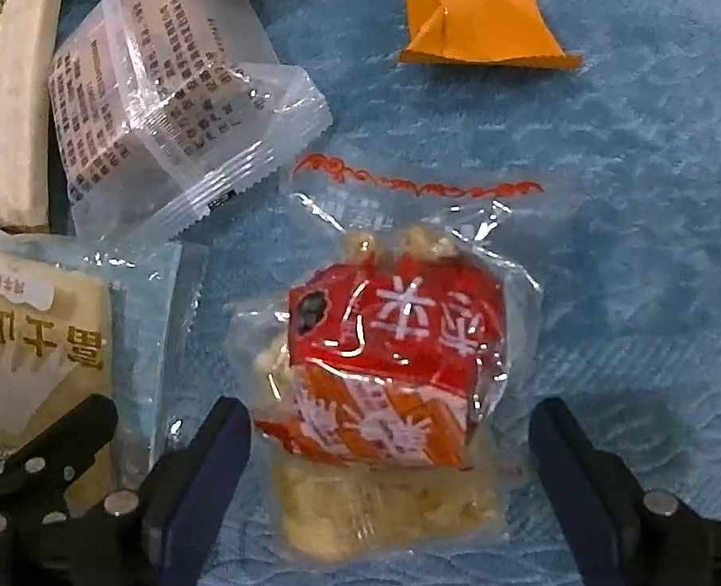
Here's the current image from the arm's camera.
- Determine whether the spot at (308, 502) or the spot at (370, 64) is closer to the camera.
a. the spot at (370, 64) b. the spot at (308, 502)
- b. the spot at (308, 502)
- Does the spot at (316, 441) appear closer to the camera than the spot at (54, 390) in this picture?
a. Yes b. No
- a. Yes
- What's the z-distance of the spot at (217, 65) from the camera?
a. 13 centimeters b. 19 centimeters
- a. 13 centimeters
